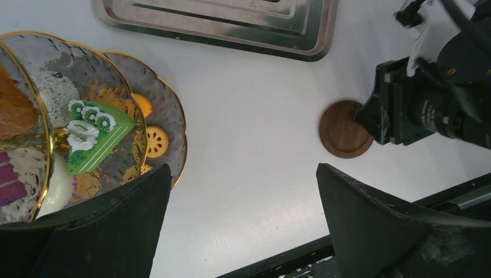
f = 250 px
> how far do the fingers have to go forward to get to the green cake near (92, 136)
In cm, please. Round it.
6 cm
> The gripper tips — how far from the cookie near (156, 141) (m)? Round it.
0.25 m
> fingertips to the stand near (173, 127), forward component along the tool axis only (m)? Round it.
0.16 m
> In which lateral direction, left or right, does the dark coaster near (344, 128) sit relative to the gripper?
Right
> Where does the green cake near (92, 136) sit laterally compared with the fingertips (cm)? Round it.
13 cm left
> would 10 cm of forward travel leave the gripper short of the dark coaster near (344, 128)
Yes
